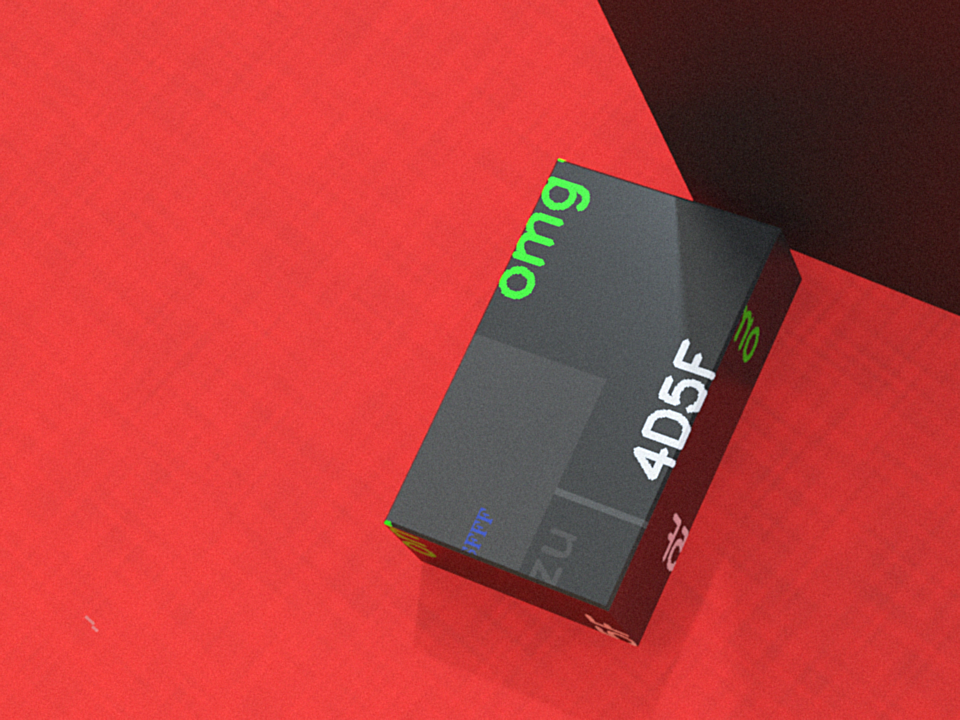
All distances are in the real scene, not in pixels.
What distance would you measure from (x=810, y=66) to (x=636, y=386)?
0.100 m

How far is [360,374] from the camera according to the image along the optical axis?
621 millimetres

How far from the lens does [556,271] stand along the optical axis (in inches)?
22.91

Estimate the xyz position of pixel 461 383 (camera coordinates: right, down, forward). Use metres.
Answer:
(-0.004, 0.005, 0.578)

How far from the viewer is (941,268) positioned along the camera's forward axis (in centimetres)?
56.0

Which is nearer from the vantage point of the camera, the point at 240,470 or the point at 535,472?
the point at 535,472

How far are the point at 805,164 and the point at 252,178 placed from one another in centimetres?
16.6

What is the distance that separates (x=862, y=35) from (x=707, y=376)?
0.115 meters

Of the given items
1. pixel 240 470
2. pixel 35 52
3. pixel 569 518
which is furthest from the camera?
pixel 35 52

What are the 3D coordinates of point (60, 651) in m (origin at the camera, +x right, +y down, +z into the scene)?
(-0.101, 0.070, 0.616)

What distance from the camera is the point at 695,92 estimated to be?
0.539 m

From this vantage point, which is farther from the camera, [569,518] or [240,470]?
[240,470]

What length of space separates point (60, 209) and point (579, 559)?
0.619ft

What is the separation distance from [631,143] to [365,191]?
6.8 cm

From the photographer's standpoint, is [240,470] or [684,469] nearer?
[684,469]

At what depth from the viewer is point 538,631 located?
58.3 centimetres

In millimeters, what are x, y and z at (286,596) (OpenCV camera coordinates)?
(-46, 56, 604)

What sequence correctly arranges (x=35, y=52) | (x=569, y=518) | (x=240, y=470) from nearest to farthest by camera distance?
1. (x=569, y=518)
2. (x=240, y=470)
3. (x=35, y=52)

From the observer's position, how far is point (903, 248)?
56.1cm

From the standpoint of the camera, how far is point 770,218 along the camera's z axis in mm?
588

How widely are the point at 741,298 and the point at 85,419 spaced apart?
174 mm

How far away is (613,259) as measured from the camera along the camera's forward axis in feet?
1.900

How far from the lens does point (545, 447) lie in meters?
0.567
